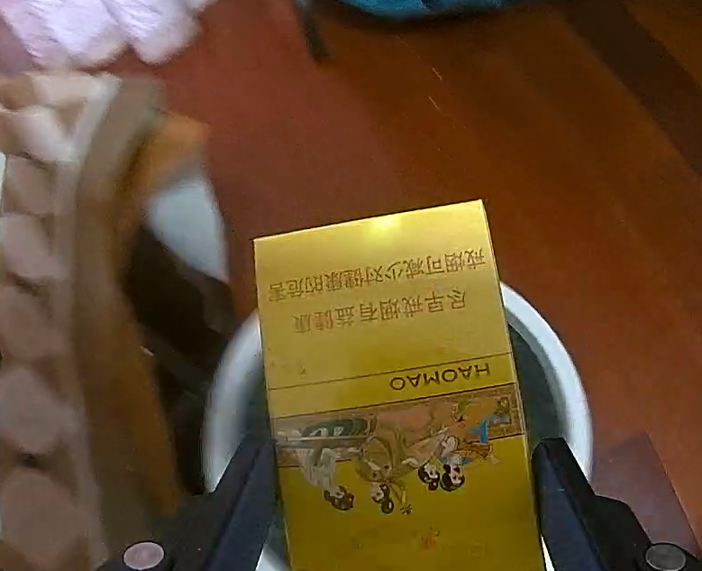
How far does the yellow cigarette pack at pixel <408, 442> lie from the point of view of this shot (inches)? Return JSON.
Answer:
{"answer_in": 4.5}
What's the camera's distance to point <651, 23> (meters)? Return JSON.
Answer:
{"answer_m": 0.746}
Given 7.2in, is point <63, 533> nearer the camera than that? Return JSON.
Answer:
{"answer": false}
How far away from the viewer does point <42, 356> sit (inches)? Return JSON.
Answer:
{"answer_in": 11.8}
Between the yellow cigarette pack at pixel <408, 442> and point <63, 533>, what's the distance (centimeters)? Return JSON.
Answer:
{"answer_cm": 22.7}
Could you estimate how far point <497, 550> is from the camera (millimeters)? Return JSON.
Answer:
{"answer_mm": 106}
